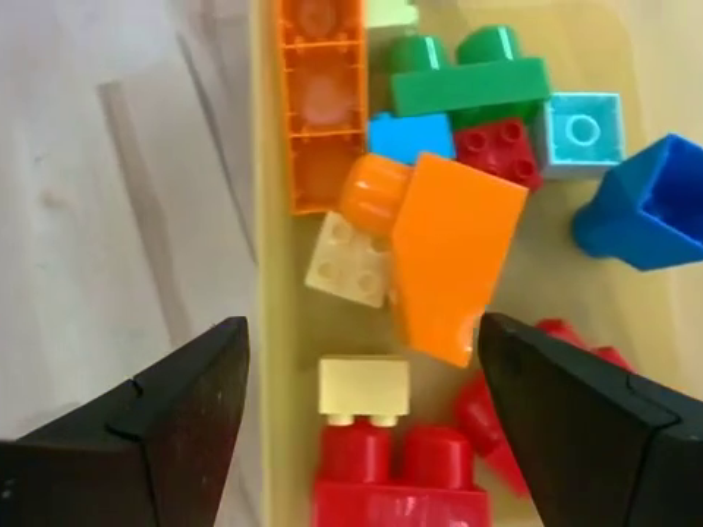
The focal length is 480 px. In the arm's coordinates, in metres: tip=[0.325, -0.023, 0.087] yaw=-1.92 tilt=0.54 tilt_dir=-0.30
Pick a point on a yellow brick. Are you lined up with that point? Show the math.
Yellow brick: at (363, 379)
Where the gripper would land: (362, 347)
Offset right in the image ≈ 0.000 m
Offset up in the image ≈ -0.012 m
Image right, in the arm's axes = (cos(yaw), sin(yaw)) = (cos(-1.92), sin(-1.92)) = (-0.342, -0.940)
Image up, in the arm's axes = (-sin(yaw), cos(yaw)) = (0.940, -0.342)
Move = offset right × image right + offset up × image up = 0.000 × (-0.342, -0.940) + (-0.012) × (0.940, -0.342) = (-0.011, 0.004) m
New position = tip + move = (0.325, -0.023) + (-0.011, 0.004) = (0.314, -0.019) m
Length of the move = √((-0.011)² + 0.004²) = 0.012 m
Lined up (within 0.02 m)? 0.012 < 0.02, so yes
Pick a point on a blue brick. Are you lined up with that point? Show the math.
Blue brick: at (670, 183)
Where the gripper would land: (362, 347)
Offset right in the image ≈ 0.108 m
Offset up in the image ≈ 0.056 m
Image right, in the arm's axes = (cos(yaw), sin(yaw)) = (cos(-1.92), sin(-1.92)) = (-0.342, -0.940)
Image up, in the arm's axes = (-sin(yaw), cos(yaw)) = (0.940, -0.342)
Move = offset right × image right + offset up × image up = 0.108 × (-0.342, -0.940) + 0.056 × (0.940, -0.342) = (0.016, -0.121) m
New position = tip + move = (0.325, -0.023) + (0.016, -0.121) = (0.341, -0.144) m
Length of the move = √(0.016² + (-0.121)²) = 0.122 m
Lined up (within 0.02 m)? 0.122 ≥ 0.02, so no
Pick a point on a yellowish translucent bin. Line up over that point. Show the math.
Yellowish translucent bin: at (699, 59)
Where the gripper would land: (362, 347)
Offset right in the image ≈ 0.164 m
Offset up in the image ≈ 0.136 m
Image right, in the arm's axes = (cos(yaw), sin(yaw)) = (cos(-1.92), sin(-1.92)) = (-0.342, -0.940)
Image up, in the arm's axes = (-sin(yaw), cos(yaw)) = (0.940, -0.342)
Move = offset right × image right + offset up × image up = 0.164 × (-0.342, -0.940) + 0.136 × (0.940, -0.342) = (0.072, -0.201) m
New position = tip + move = (0.325, -0.023) + (0.072, -0.201) = (0.397, -0.224) m
Length of the move = √(0.072² + (-0.201)²) = 0.214 m
Already lined up (within 0.02 m)? 0.214 ≥ 0.02, so no
